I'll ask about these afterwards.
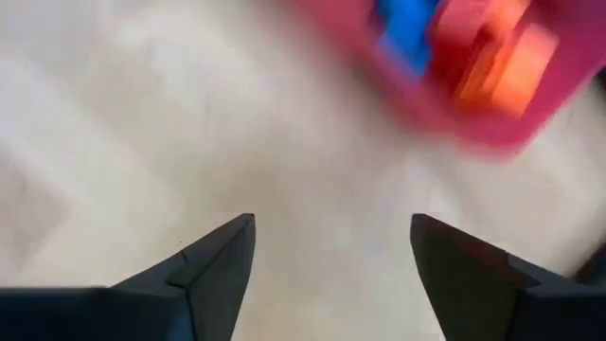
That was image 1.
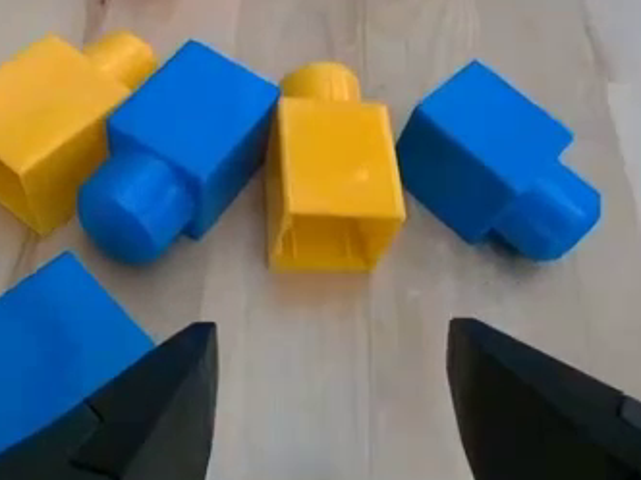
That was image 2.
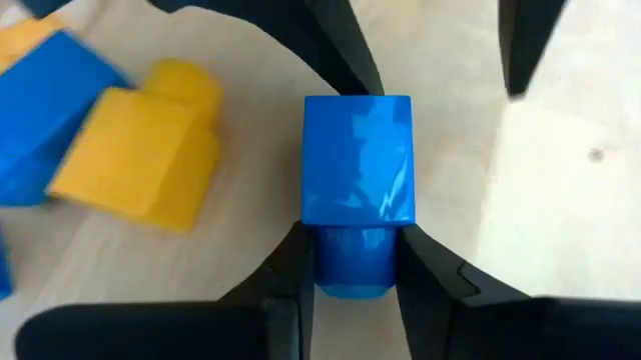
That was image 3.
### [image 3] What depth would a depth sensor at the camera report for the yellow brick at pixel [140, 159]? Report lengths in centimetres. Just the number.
8.5

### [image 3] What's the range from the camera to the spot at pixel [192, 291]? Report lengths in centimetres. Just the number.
10.4

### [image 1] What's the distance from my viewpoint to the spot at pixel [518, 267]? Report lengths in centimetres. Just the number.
6.7

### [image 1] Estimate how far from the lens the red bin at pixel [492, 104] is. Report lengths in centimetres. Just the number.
14.8

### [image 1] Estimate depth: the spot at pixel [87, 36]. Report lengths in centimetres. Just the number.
17.7

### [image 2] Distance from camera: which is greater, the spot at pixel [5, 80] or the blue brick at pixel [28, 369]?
spot at pixel [5, 80]

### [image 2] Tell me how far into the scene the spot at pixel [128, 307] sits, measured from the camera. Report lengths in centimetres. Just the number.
16.3

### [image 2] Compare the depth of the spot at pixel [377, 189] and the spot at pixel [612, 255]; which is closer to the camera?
spot at pixel [377, 189]

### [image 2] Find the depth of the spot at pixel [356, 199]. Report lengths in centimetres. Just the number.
15.9

